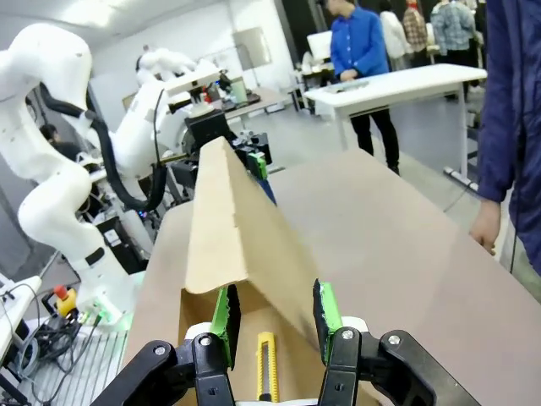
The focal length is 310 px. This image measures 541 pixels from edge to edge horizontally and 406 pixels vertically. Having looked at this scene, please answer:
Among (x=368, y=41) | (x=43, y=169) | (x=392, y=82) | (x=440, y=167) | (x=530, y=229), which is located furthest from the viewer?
(x=440, y=167)

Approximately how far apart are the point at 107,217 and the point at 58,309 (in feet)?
5.001

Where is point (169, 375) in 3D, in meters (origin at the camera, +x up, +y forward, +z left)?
(-0.058, 0.093, 0.035)

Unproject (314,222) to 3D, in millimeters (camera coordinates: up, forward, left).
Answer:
(-25, 606, -85)

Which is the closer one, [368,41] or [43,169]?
[43,169]

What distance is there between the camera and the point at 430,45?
3.392 metres

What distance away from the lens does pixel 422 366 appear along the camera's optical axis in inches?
3.15

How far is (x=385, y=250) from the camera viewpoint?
47.3 cm

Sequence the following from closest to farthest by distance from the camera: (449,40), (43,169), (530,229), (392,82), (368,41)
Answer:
(530,229)
(43,169)
(392,82)
(368,41)
(449,40)

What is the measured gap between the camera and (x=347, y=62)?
6.206 ft

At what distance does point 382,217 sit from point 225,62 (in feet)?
17.905

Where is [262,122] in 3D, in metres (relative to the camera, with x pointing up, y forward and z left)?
(1.502, 5.126, 0.151)

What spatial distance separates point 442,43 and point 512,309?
3850 mm

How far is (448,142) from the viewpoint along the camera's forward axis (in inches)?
101.76

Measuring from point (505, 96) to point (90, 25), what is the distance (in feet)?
15.441

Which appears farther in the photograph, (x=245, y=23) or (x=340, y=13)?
(x=245, y=23)

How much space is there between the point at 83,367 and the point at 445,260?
31.24 inches

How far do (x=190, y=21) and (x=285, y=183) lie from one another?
5.392m

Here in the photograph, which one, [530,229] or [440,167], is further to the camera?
[440,167]

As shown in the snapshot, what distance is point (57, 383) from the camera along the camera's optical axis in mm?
533

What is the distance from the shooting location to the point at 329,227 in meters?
0.576

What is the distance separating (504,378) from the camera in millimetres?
226

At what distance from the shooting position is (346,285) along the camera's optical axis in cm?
43.8
